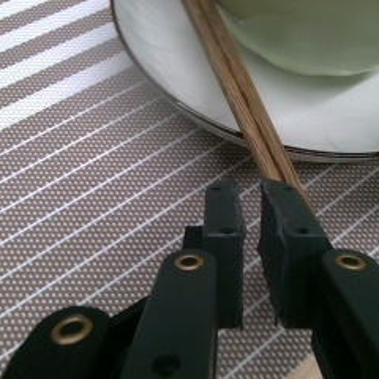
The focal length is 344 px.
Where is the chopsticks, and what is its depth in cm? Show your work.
Position in the image: (239, 89)
Opposite edges: (232, 111), (259, 98)
Size in the image = sqrt((259 - 232)^2 + (111 - 98)^2) = 30 px
Actual size ≈ 1.1 cm
Distance from the camera = focal length * actual size / size in the image = 344 * 1.1 / 30 = 12.6 cm
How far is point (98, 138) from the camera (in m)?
0.156
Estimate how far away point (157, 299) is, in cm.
6.0
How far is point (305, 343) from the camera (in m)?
0.124
